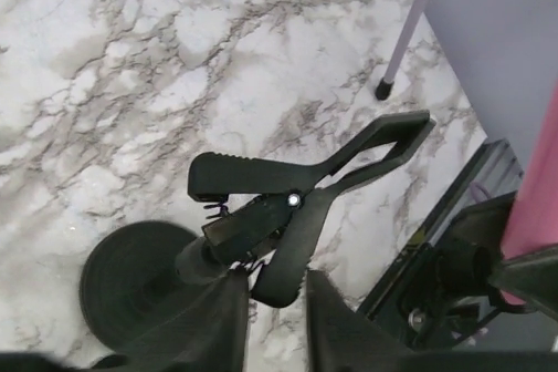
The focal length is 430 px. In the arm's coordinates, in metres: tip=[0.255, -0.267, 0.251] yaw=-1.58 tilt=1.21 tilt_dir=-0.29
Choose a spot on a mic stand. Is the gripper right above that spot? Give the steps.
Mic stand: at (249, 173)
Going straight down, the gripper lands at: (262, 282)
Gap right in the picture ≈ -0.004 m
Gap up in the picture ≈ 0.042 m
Picture right, in the arm's axes = (cos(yaw), sin(yaw)) = (cos(-1.58), sin(-1.58)) = (-0.009, -1.000)
Picture up, in the arm's axes = (-sin(yaw), cos(yaw)) = (1.000, -0.009)
Move = gap right × picture right + gap up × picture up = -0.004 × (-0.009, -1.000) + 0.042 × (1.000, -0.009) = (0.042, 0.004) m
New position = tip + move = (0.255, -0.267) + (0.042, 0.004) = (0.297, -0.263) m
Length of the move = √(0.042² + 0.004²) = 0.042 m
Lined up (within 0.02 m)? 0.042 ≥ 0.02, so no
